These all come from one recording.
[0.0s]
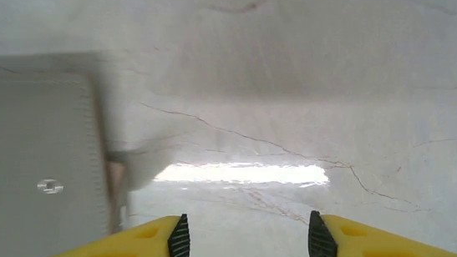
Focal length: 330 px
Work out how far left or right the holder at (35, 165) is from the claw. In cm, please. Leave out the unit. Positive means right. -9.8
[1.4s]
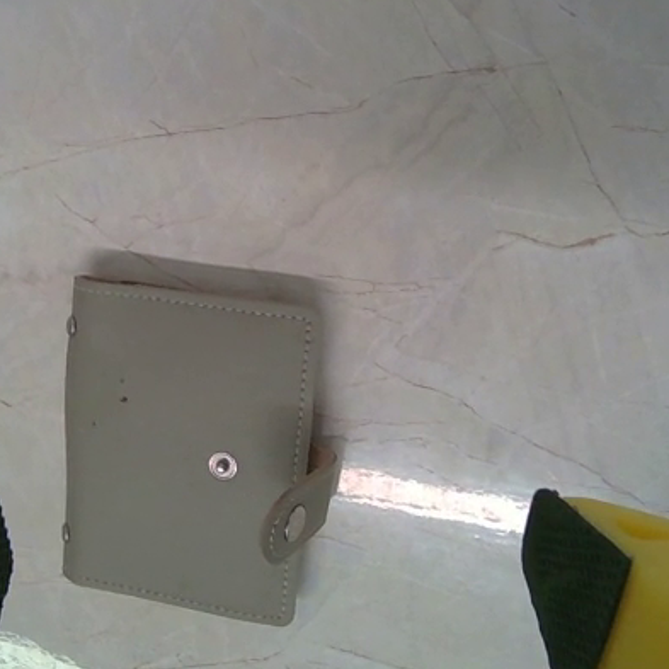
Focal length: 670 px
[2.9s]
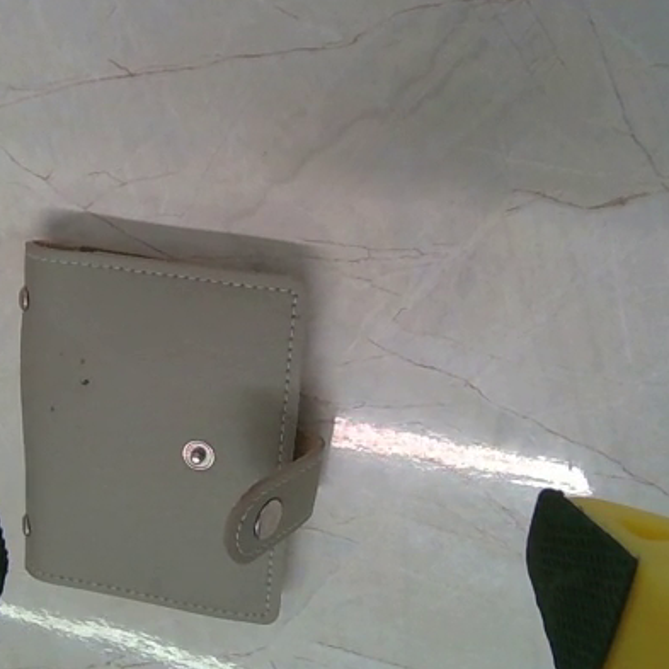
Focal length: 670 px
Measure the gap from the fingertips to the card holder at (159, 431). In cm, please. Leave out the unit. 9.8
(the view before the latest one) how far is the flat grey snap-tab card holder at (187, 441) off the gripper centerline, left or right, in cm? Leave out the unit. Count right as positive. -2.3
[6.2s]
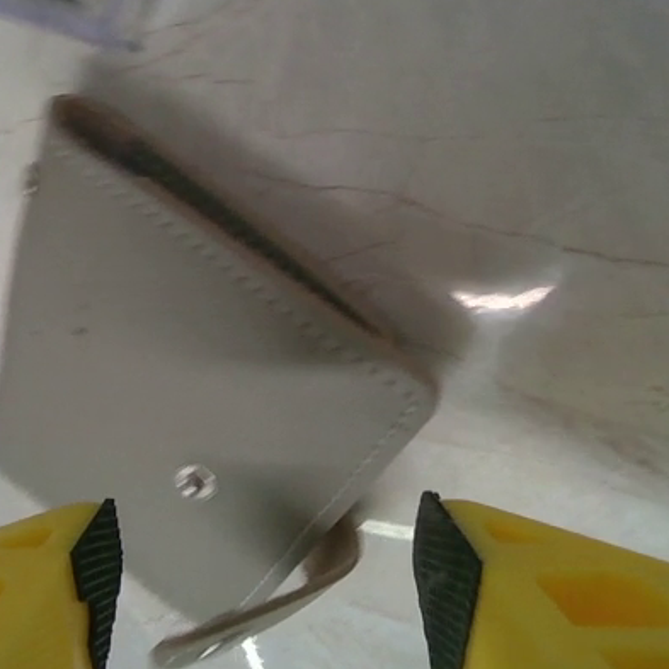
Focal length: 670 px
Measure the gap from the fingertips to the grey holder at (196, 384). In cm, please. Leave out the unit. 3.4
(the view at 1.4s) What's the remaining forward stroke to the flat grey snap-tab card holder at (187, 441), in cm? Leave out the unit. 9.7
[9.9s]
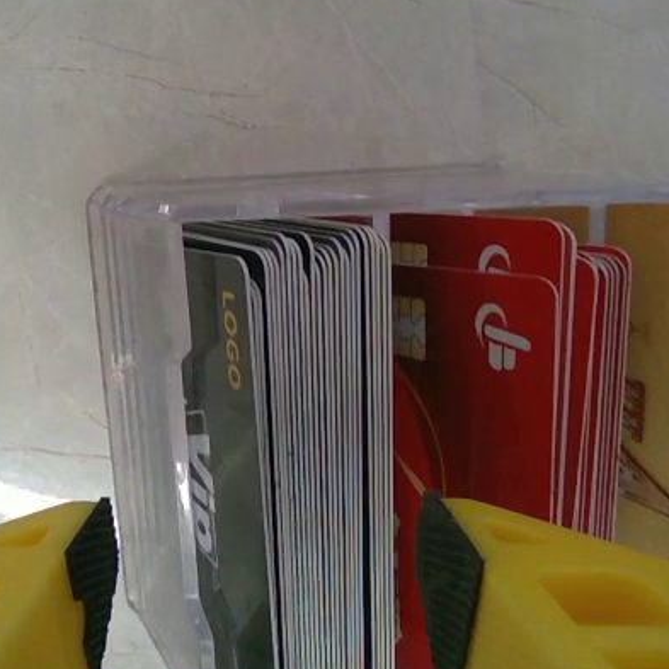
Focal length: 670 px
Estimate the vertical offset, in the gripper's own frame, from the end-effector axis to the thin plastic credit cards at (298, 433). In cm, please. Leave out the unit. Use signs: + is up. +0.6
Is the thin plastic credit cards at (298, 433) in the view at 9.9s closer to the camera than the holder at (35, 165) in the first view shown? Yes
